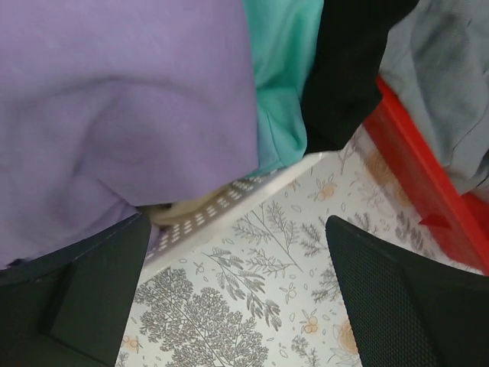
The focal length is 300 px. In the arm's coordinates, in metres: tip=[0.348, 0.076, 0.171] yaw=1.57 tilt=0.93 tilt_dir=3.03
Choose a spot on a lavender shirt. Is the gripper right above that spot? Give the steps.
Lavender shirt: pixel (122, 106)
Where the gripper would land: (223, 215)
Offset right in the image ≈ -0.059 m
Offset up in the image ≈ 0.060 m
Image right, in the arm's axes = (cos(yaw), sin(yaw)) = (cos(1.57), sin(1.57)) = (0.001, 1.000)
Image up, in the arm's axes = (-sin(yaw), cos(yaw)) = (-1.000, 0.001)
Move = offset right * image right + offset up * image up = -0.059 * (0.001, 1.000) + 0.060 * (-1.000, 0.001) = (-0.060, -0.059) m
New position = tip + move = (0.348, 0.076) + (-0.060, -0.059) = (0.288, 0.017) m
Length of the move = sqrt((-0.060)^2 + (-0.059)^2) = 0.084 m
Lined up (within 0.02 m)? 0.084 >= 0.02, so no
